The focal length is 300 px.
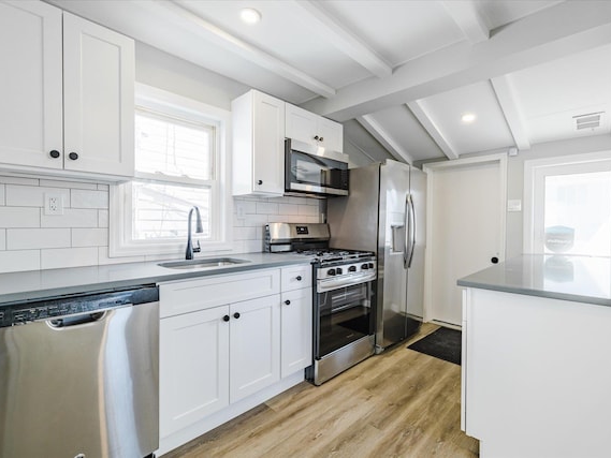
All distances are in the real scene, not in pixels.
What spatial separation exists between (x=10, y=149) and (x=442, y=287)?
13.9ft

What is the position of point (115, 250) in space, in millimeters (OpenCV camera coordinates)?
(-1246, 141, 1982)

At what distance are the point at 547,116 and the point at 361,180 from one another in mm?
1786

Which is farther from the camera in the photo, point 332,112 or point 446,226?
point 446,226

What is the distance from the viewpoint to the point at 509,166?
3.40 metres

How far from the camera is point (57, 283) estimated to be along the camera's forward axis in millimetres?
1338

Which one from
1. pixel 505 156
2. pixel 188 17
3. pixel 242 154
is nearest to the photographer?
pixel 188 17

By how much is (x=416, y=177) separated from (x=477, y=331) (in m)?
2.10

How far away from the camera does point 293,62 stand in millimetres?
2373

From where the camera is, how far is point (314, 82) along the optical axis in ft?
8.58

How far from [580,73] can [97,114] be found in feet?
10.8

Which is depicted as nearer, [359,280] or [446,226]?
[359,280]

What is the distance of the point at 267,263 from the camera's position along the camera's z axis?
206 centimetres

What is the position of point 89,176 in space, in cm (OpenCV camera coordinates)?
(-121, -30, 170)

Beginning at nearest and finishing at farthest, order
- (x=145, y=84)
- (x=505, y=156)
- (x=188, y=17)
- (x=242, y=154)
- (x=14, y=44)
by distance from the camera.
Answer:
(x=14, y=44) < (x=188, y=17) < (x=145, y=84) < (x=242, y=154) < (x=505, y=156)

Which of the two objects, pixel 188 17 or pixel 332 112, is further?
pixel 332 112

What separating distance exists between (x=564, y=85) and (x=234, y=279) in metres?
2.94

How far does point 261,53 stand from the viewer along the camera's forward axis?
2194 millimetres

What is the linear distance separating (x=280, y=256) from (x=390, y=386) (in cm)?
132

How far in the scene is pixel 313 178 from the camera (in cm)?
281

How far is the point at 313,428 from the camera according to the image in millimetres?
1847

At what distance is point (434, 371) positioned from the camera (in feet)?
8.49

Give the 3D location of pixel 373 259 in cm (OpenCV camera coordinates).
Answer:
(65, 29, 287)
